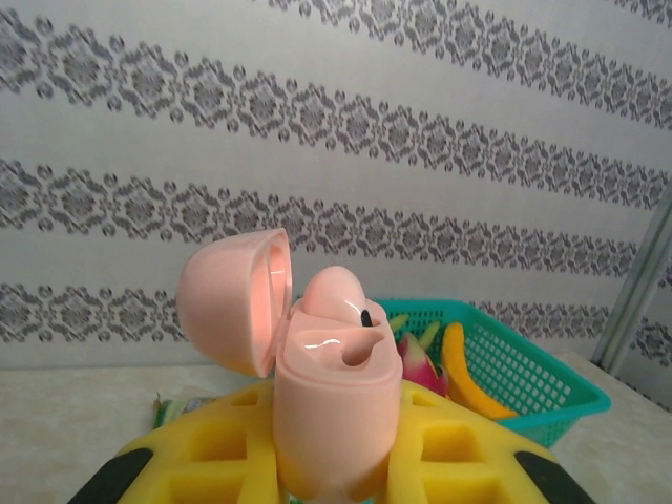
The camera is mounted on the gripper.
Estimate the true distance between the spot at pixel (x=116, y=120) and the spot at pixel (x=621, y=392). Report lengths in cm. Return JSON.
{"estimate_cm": 86.1}
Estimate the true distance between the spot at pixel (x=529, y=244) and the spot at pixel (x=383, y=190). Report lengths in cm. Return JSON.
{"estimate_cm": 29.6}
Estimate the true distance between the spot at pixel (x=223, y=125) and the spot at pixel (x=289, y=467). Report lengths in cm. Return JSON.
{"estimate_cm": 44.8}
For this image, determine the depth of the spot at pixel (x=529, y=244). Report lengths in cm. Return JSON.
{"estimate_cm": 68.2}
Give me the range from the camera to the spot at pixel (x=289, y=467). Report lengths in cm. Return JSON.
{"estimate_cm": 6.3}
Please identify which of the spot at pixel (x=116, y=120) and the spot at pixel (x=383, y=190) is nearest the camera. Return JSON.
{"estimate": "spot at pixel (x=116, y=120)"}
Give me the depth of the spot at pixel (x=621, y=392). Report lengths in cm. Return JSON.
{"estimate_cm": 70.3}
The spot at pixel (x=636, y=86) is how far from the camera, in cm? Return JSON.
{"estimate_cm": 64.0}
